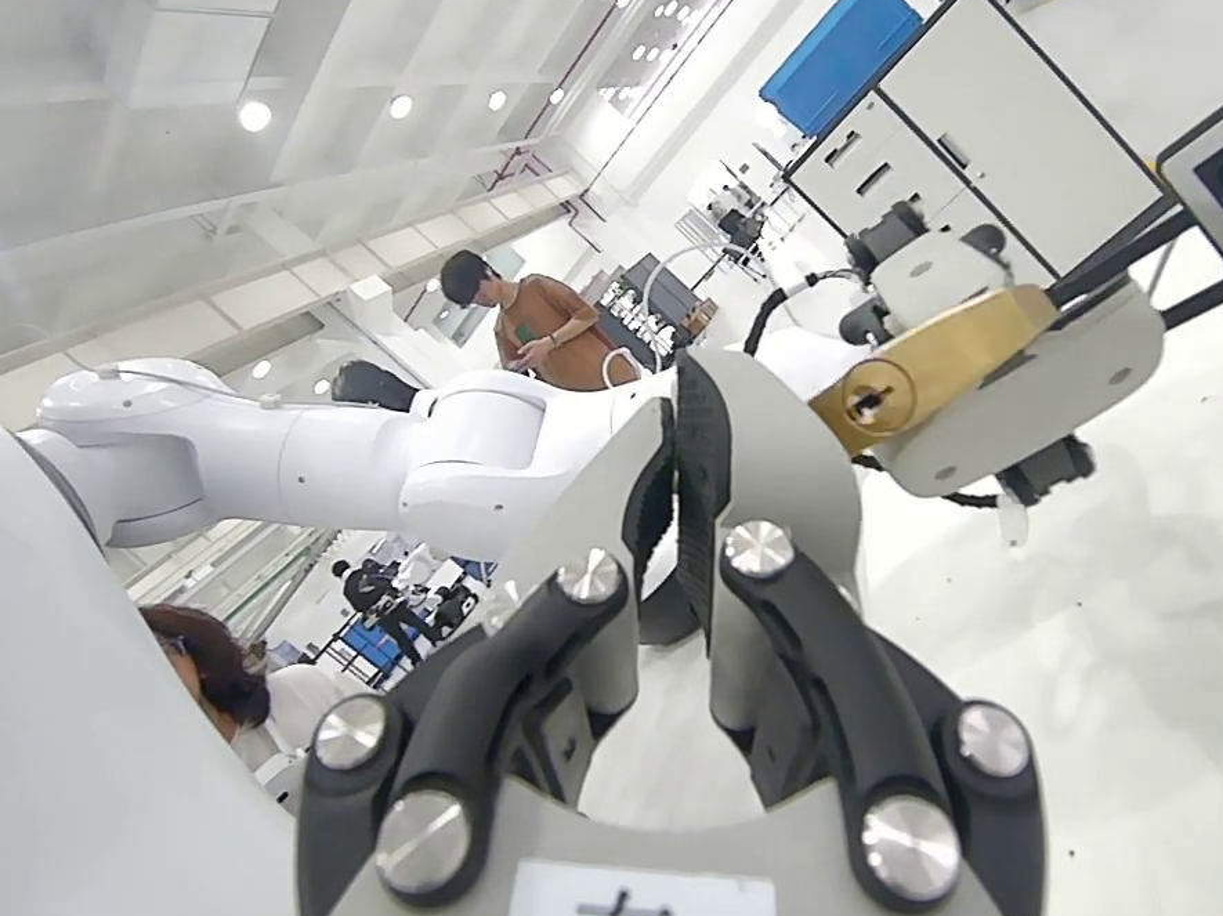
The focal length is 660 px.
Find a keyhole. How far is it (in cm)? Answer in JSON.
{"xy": [863, 406], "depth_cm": 12.9}
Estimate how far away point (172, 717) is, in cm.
34.6
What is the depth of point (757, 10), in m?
5.731
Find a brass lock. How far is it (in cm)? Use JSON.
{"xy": [932, 362], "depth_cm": 12.0}
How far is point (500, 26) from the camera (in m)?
5.262
